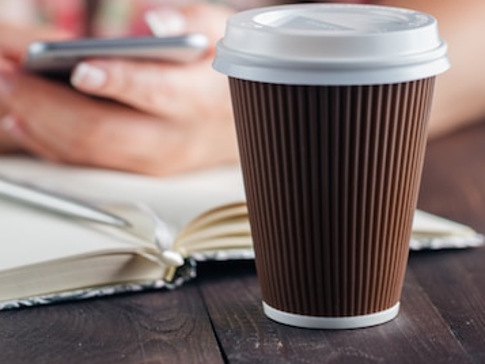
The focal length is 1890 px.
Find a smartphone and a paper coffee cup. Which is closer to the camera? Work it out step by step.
Smartphone: at (110, 48), depth ≈ 94.5 cm
Paper coffee cup: at (330, 151), depth ≈ 75.5 cm
Compare the depths: 75.5 < 94.5
Closer to the camera: paper coffee cup
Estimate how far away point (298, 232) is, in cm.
77.1
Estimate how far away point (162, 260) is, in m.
0.842
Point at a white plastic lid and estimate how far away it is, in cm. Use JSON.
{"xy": [330, 44], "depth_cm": 74.5}
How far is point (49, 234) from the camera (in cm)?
87.1
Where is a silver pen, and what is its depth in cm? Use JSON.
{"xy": [26, 193], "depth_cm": 92.4}
